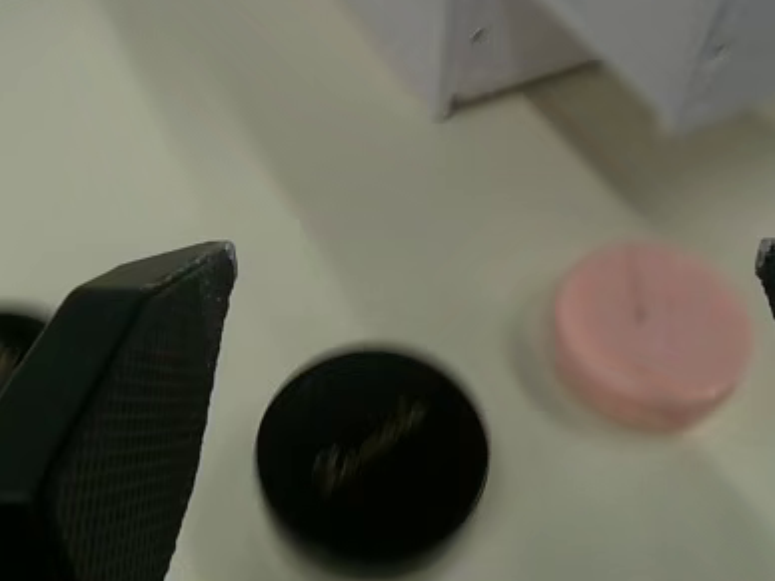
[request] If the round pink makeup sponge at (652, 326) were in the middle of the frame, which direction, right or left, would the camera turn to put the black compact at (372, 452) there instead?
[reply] Left.
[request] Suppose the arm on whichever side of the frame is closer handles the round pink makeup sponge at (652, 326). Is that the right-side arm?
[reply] Yes.
